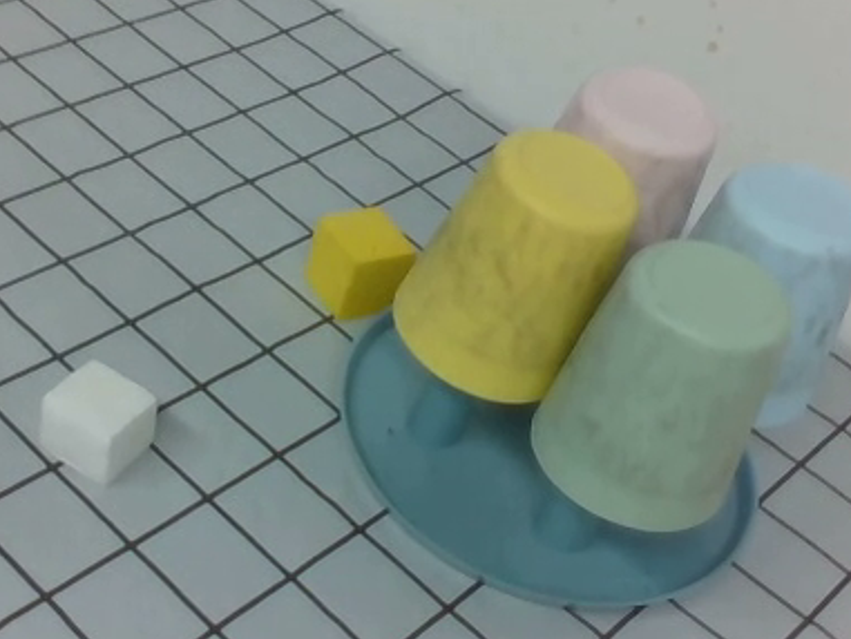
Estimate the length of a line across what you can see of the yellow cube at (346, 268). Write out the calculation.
True size ≈ 4.7 cm
Edges: (315, 292), (398, 230)
Apparent size = √((398 − 315)² + (292 − 230)²) = 104 px
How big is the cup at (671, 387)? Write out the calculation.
True size ≈ 10.4 cm
Edges: (596, 514), (748, 259)
Apparent size = √((748 − 596)² + (514 − 259)²) = 297 px
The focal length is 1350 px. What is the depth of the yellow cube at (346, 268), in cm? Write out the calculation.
Distance from the camera = focal length × true size ÷ apparent size = 1350 × 4.7 ÷ 104 = 61.0 cm
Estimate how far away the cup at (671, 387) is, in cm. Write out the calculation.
Distance from the camera = focal length × true size ÷ apparent size = 1350 × 10.4 ÷ 297 = 47.3 cm
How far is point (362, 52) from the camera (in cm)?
78.2
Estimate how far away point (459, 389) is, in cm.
55.0
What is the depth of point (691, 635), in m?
0.530
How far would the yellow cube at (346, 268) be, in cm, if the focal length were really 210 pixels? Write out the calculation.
Distance from the camera = focal length × true size ÷ apparent size = 210 × 4.7 ÷ 104 = 9.5 cm
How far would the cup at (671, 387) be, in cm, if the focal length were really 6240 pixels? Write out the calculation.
Distance from the camera = focal length × true size ÷ apparent size = 6240 × 10.4 ÷ 297 = 218.5 cm
